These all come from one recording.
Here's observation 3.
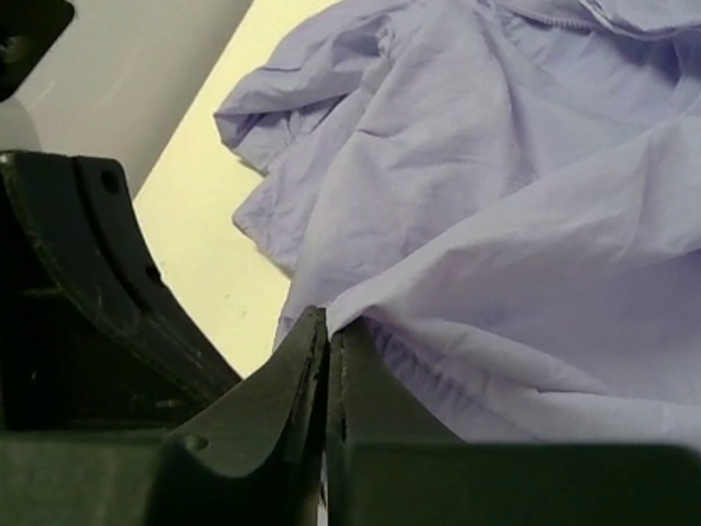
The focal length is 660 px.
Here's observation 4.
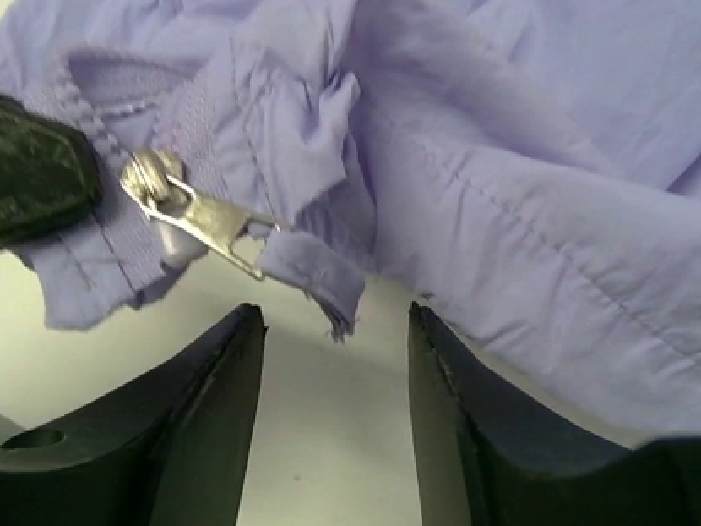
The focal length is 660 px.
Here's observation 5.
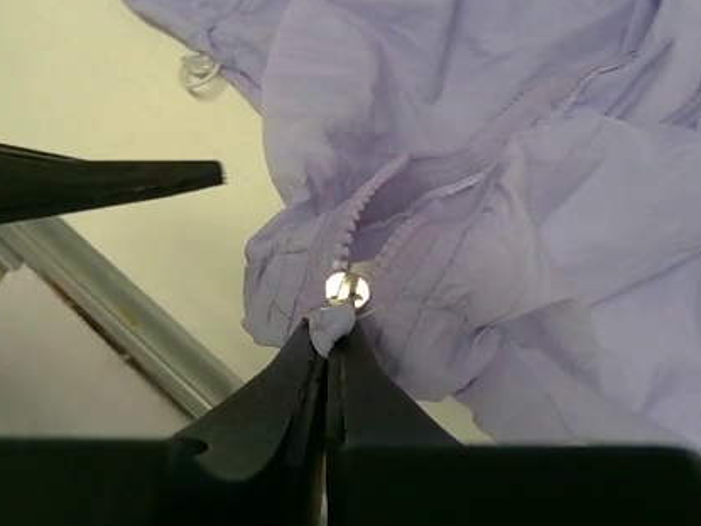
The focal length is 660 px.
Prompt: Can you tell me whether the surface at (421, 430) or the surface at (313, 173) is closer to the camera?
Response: The surface at (421, 430).

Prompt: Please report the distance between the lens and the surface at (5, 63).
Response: The surface at (5, 63) sits about 40.6cm away.

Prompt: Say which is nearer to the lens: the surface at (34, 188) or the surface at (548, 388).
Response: The surface at (34, 188), I think.

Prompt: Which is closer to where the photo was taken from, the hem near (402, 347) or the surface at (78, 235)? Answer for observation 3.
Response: Pretty sure it's the hem near (402, 347).

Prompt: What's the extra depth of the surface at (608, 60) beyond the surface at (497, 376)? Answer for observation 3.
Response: 18.9cm farther.

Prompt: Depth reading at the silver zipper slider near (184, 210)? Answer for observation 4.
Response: Approximately 10.9cm.

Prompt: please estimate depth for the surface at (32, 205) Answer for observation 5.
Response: Maybe 12.4cm.

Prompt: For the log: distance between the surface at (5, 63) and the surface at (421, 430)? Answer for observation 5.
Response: Straight line: 41.8cm.

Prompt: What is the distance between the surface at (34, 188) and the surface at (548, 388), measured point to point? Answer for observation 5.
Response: 20.0cm

